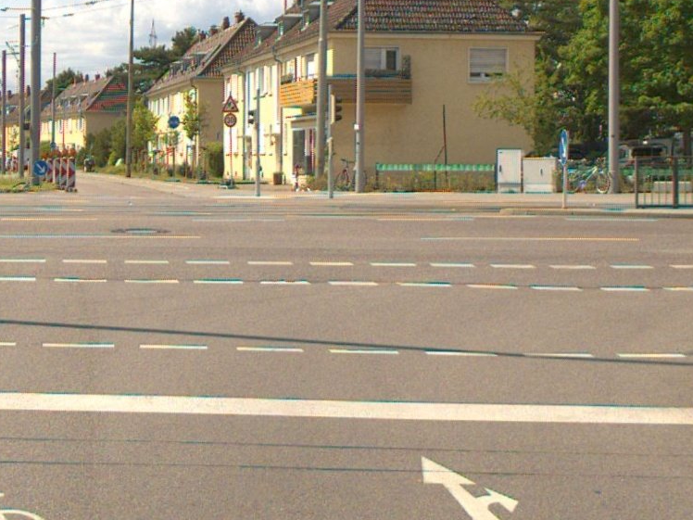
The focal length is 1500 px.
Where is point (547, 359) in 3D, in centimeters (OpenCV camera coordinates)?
(142, 66, 1103)

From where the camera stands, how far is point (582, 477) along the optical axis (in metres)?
7.37

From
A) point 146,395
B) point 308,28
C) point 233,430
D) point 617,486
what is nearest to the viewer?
point 617,486

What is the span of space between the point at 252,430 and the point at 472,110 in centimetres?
5740

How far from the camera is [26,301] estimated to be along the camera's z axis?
13.2m

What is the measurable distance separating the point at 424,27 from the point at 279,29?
52.6ft

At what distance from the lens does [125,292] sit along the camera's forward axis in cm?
1404

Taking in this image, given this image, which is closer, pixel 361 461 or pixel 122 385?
pixel 361 461

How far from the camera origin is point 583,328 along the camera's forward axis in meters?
12.8

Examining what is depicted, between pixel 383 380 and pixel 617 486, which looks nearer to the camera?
pixel 617 486

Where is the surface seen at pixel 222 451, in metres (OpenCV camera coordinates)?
(-0.62, 0.90, 7.50)

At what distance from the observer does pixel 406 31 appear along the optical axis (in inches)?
2492

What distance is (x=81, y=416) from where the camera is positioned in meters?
8.09

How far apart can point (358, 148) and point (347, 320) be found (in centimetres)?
4122

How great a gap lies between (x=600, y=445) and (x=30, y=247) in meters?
11.2

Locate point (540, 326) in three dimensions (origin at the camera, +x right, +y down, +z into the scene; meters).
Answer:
(1.59, 0.51, 12.75)

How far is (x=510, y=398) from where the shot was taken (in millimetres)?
9526

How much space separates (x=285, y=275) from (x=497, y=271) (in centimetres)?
258

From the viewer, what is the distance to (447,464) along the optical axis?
745cm

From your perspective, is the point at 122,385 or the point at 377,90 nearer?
the point at 122,385

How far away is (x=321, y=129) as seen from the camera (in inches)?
2285

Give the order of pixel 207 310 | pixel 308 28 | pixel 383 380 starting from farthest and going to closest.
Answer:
pixel 308 28 → pixel 207 310 → pixel 383 380

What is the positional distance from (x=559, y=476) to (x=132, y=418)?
228 centimetres
